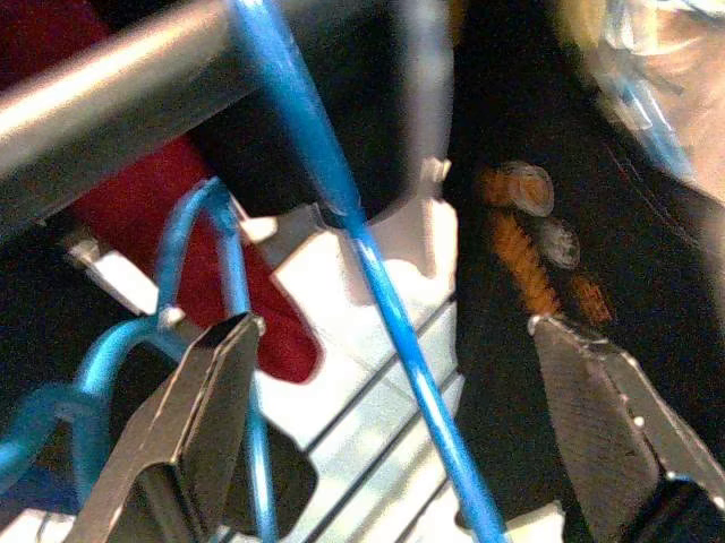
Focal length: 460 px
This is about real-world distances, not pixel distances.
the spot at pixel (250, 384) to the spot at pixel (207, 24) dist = 8 cm
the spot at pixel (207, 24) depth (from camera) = 10 cm
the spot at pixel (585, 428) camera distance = 9 cm
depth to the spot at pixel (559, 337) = 10 cm
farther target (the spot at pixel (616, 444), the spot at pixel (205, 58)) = The spot at pixel (205, 58)
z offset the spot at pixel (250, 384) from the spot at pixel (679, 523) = 4 cm
